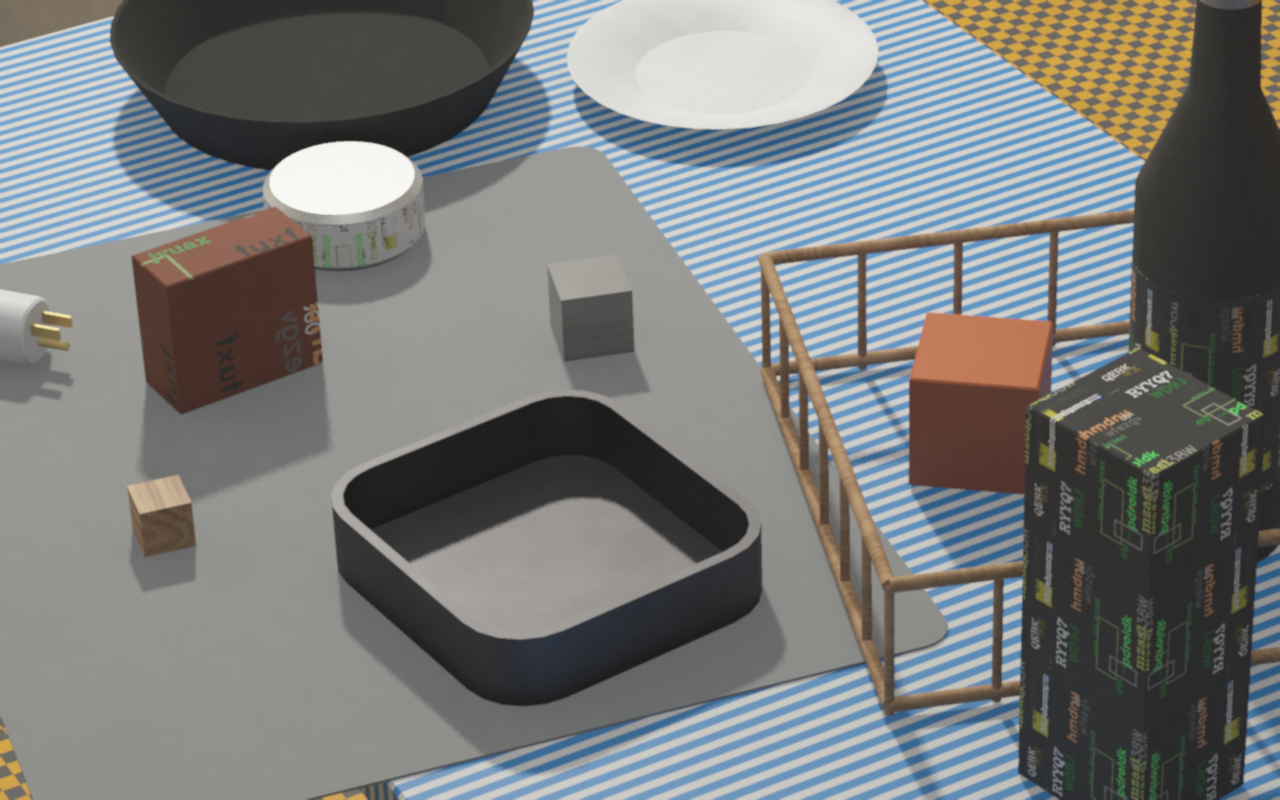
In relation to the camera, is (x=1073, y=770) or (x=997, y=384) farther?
(x=997, y=384)

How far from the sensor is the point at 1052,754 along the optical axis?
5.832 ft

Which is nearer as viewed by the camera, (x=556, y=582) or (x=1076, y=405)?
(x=1076, y=405)

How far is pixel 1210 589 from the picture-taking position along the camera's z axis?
5.615 ft

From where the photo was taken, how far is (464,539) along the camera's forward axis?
6.431 feet

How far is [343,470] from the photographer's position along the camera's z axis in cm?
201.9

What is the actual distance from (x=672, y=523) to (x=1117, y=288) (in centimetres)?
31.4

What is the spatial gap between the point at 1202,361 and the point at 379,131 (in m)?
0.567

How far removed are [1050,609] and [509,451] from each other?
359 mm

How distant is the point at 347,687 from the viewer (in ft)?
6.135

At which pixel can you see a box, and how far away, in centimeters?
(227, 309), 205.1 centimeters

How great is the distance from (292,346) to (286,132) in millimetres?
192

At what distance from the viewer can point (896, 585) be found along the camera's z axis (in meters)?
1.800

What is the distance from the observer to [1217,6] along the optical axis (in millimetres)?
1788

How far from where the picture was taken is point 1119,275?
2.151 meters

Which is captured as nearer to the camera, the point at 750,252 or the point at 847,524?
the point at 847,524

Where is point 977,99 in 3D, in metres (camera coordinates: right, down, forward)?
(0.190, -0.169, 2.315)

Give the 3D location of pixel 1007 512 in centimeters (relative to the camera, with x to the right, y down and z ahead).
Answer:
(17.6, 5.4, 197.2)
